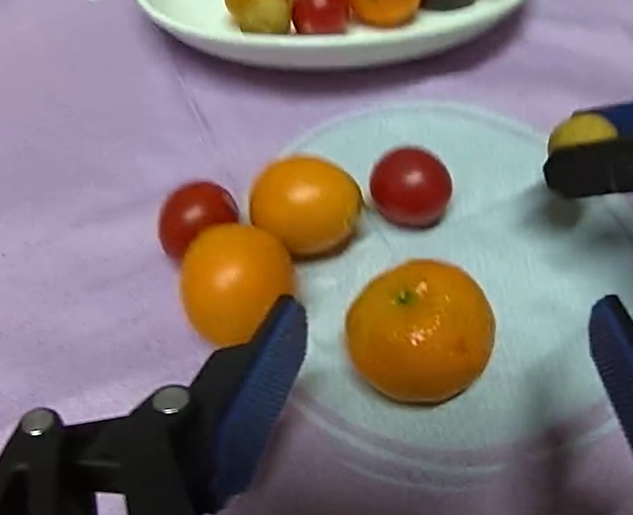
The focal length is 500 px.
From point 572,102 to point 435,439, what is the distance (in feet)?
0.574

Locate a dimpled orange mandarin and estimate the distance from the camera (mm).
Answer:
(419, 330), 130 mm

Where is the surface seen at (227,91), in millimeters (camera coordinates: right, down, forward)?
(-46, -79, 234)

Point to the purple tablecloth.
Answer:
(0, 160)

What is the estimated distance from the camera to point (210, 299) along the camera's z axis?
0.143m

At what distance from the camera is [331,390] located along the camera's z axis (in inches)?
6.06

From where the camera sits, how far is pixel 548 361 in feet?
0.488

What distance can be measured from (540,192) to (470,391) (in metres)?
0.090

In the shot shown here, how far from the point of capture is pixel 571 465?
5.05 inches

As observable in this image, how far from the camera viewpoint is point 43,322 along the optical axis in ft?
0.574

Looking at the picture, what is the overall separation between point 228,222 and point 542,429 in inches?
4.60

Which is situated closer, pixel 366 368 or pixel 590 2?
pixel 366 368

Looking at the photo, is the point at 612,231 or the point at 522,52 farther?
the point at 522,52

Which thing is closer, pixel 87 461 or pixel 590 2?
pixel 87 461

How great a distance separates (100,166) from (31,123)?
2.75 inches

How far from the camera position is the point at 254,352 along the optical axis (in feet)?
0.330

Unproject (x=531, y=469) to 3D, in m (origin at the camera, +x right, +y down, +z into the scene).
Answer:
(0.059, 0.066, 0.130)

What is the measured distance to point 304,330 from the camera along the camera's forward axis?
0.123 metres

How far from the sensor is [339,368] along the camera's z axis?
15.8 centimetres
